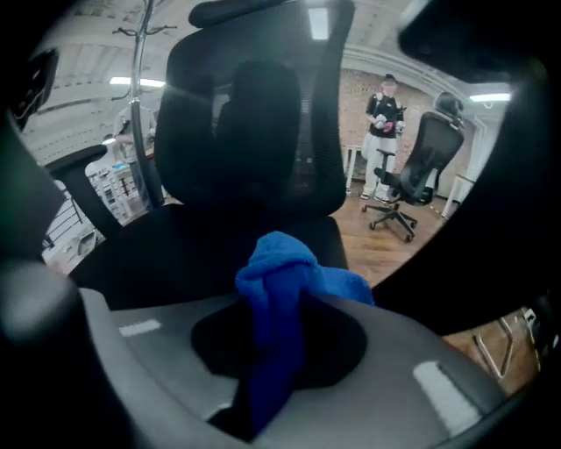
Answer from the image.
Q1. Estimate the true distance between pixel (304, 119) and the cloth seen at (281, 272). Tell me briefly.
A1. Looks like 21.5cm.

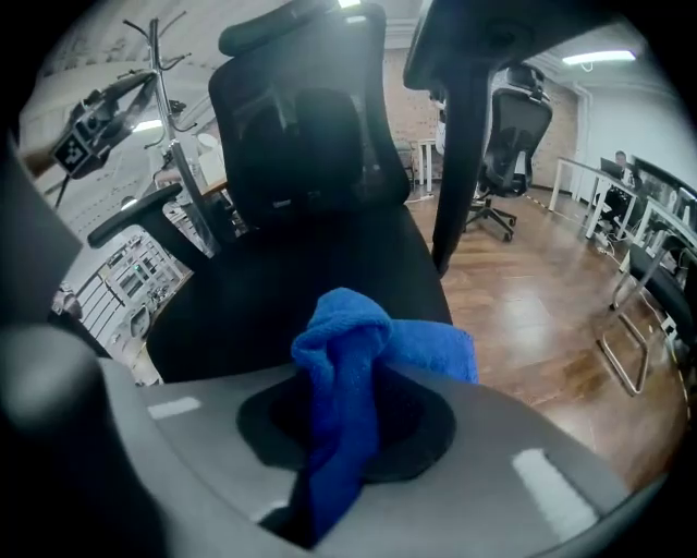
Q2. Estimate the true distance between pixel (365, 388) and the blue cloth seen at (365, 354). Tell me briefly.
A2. Looks like 2.0cm.

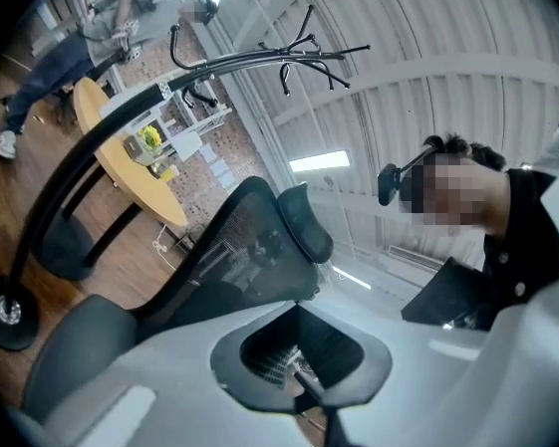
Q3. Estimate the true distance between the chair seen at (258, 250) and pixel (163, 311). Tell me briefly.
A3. Looks like 26.8cm.

